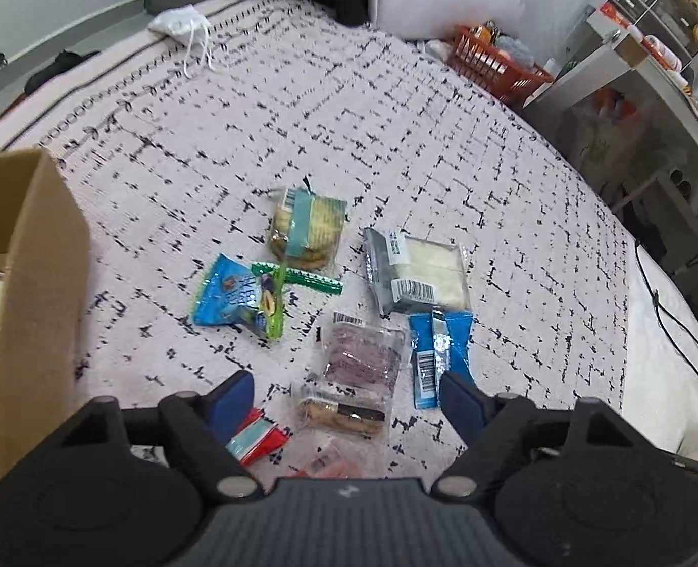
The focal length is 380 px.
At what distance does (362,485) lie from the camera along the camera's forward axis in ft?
0.198

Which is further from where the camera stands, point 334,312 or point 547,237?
point 547,237

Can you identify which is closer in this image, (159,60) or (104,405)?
(104,405)

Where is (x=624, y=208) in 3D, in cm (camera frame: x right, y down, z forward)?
(74.8, -20.6, 80.6)

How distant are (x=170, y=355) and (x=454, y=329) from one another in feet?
0.616

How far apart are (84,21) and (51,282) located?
140.1 centimetres

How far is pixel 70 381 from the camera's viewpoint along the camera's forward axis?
159 mm

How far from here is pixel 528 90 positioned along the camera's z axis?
51.8 centimetres

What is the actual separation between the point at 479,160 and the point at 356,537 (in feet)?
1.333

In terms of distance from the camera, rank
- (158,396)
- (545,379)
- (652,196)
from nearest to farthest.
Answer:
1. (158,396)
2. (545,379)
3. (652,196)

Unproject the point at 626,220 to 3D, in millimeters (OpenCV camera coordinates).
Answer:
(760, -175, 814)

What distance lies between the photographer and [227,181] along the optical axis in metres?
0.272

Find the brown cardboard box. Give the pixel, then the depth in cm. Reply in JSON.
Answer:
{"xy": [39, 273], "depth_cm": 13.2}

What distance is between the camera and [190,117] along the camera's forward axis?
0.944ft

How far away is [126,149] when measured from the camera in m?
0.257

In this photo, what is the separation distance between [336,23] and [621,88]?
645mm

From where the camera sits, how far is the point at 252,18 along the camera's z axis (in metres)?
0.381

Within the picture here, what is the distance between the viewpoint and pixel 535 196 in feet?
1.284
